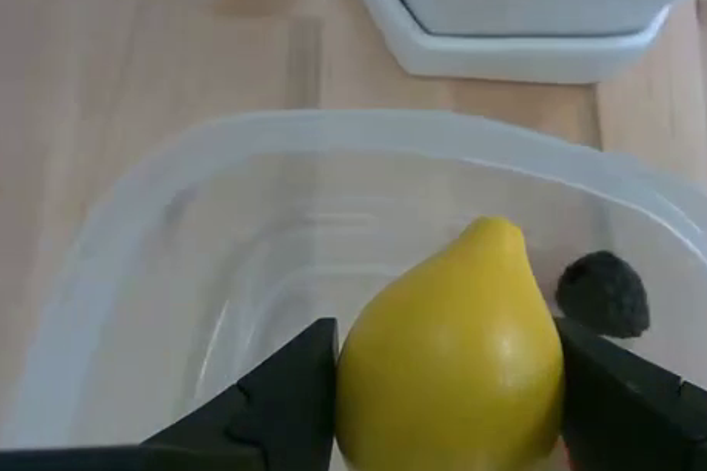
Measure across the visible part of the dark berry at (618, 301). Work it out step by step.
Physical size ≈ 2.7 cm
Edges: (564, 270), (649, 319)
Apparent size = sqrt((649 - 564)^2 + (319 - 270)^2) = 98 px
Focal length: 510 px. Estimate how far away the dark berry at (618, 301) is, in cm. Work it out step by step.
Depth = focal length * physical size / apparent size = 510 * 2.7 / 98 = 14.1 cm
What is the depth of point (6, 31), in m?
0.17
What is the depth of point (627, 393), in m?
0.08
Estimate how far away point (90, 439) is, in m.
0.15
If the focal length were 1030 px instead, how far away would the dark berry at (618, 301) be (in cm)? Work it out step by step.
Depth = focal length * physical size / apparent size = 1030 * 2.7 / 98 = 28.4 cm
